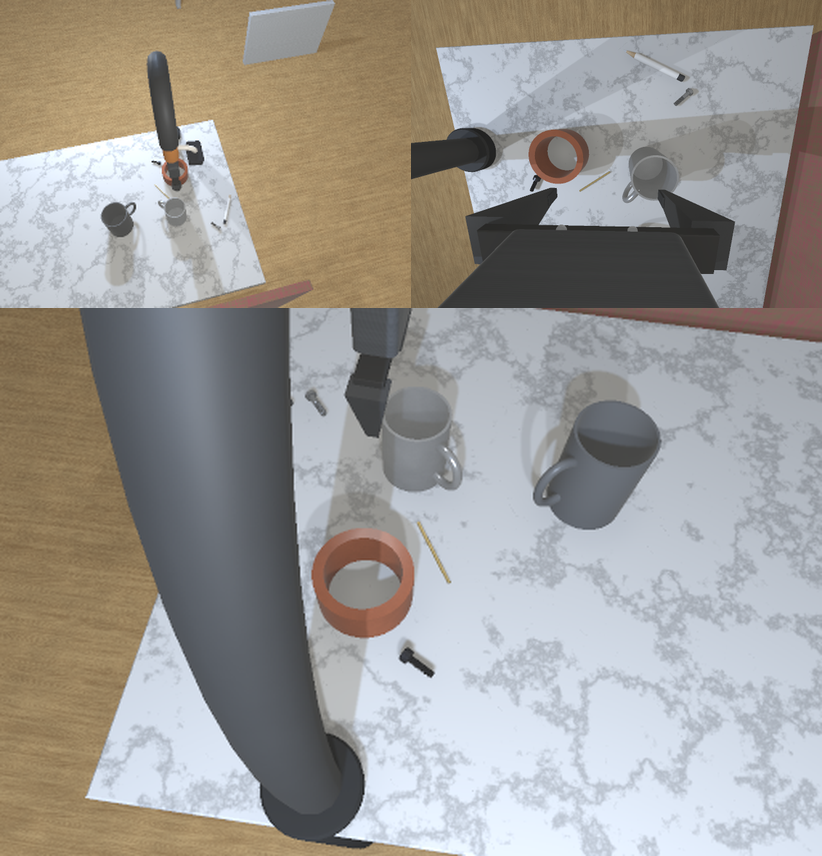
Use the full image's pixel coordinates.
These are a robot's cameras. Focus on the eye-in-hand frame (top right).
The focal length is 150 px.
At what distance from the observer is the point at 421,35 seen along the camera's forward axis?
3.263 feet

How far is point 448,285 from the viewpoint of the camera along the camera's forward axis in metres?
1.378

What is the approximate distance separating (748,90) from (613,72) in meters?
0.254

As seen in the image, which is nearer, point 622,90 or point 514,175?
point 622,90

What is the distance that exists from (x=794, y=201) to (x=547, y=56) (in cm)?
61.6

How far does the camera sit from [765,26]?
0.916 metres

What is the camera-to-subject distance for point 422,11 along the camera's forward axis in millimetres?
967

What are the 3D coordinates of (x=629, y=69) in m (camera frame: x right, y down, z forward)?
(0.024, -0.157, 0.287)

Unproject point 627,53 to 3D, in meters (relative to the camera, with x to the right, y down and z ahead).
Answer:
(0.020, -0.181, 0.276)

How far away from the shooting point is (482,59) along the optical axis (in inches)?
11.53

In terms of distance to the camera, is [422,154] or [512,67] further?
[512,67]

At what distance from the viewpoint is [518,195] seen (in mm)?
344

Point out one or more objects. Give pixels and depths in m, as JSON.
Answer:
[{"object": "mug", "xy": [650, 174], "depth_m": 0.320}, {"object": "pen", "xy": [656, 65], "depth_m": 0.274}, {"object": "bolt", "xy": [684, 96], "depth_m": 0.283}]

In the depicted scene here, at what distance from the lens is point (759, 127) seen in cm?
29.8

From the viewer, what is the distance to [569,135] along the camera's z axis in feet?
0.872

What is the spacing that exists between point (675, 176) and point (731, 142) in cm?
16.2

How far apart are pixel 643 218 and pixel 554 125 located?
276 millimetres
